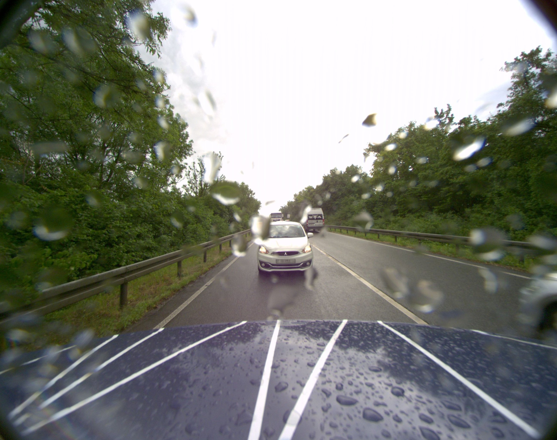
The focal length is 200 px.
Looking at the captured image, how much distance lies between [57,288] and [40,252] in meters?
3.33

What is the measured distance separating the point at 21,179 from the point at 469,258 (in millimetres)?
17006

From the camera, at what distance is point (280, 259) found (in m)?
5.12

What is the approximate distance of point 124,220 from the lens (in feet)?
24.9

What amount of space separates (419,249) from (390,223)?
8088 mm

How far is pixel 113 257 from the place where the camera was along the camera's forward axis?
5808mm

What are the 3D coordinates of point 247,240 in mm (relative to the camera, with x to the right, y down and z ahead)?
(-2596, 1513, 15953)

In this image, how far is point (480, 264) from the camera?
6.66 metres

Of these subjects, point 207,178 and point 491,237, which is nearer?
point 491,237

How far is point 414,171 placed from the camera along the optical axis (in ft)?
56.6

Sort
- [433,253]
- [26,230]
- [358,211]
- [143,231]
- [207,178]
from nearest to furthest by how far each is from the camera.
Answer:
[26,230] → [143,231] → [433,253] → [358,211] → [207,178]

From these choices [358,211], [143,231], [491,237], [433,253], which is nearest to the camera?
[143,231]

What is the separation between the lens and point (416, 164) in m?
17.0

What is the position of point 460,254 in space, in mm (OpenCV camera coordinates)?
(7320, 1321, 7900)

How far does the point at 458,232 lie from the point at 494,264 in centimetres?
469

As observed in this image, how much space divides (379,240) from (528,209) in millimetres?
6488

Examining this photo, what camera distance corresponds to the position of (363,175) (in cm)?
4291

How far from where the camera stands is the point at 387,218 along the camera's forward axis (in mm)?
17209

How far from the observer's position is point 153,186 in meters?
8.79

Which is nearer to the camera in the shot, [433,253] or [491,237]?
[433,253]

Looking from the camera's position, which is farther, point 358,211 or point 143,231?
point 358,211

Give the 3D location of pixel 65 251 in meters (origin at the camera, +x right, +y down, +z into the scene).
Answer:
(-5.42, 0.73, 4.96)

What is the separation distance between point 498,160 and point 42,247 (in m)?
18.5
